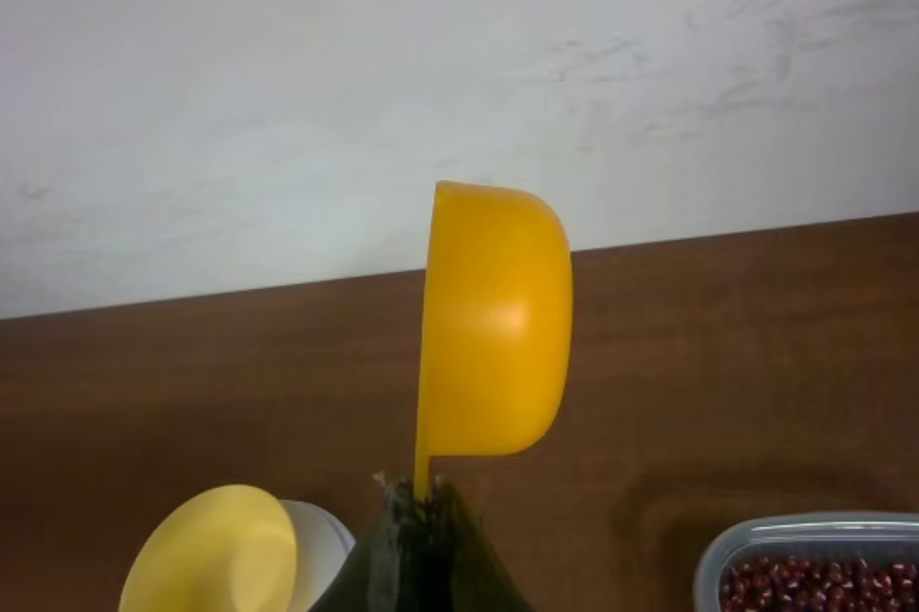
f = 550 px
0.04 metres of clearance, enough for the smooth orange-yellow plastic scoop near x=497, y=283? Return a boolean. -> true
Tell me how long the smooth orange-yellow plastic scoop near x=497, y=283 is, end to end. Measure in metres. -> 0.053 metres end to end.
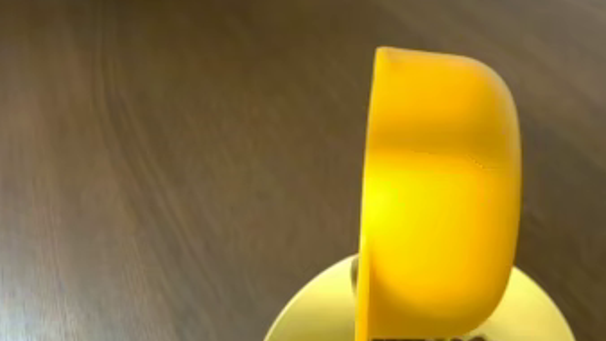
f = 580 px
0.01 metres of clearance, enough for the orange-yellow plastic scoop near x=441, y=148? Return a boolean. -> false
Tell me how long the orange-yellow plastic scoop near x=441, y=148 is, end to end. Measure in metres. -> 0.052 metres end to end.
